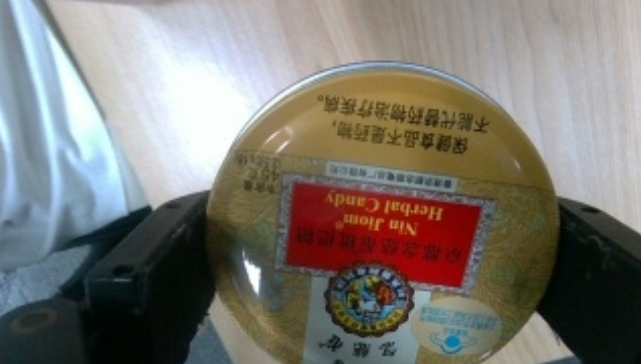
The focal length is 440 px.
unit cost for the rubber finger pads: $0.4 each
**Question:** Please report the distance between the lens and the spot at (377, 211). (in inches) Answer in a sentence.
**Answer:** The distance between the camera and the spot at (377, 211) comes out to 3.0 inches.

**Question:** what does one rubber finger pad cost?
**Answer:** One rubber finger pad costs $0.4.

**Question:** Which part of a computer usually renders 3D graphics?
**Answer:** The GPU

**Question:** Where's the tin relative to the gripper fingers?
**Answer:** The tin is between the two black gripper fingers.

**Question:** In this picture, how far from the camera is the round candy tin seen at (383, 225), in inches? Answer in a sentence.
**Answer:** Measured from the camera, the round candy tin seen at (383, 225) is 3.1 inches away.

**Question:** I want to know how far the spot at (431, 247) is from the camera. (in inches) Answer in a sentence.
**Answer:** The spot at (431, 247) is at a depth of 3.1 inches.

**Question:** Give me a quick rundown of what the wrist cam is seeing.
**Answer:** A round gold tin of Nin Jiom Herbal Candy sits between two black gripper fingers, with its printing upside down in the view. Behind it is a light wood-look surface. Some pale, whitish material shows at the left edge.

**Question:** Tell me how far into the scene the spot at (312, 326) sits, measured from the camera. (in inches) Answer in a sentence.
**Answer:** The z-distance from the camera to the spot at (312, 326) is 3.3 inches.

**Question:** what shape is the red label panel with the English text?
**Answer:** Rectangular

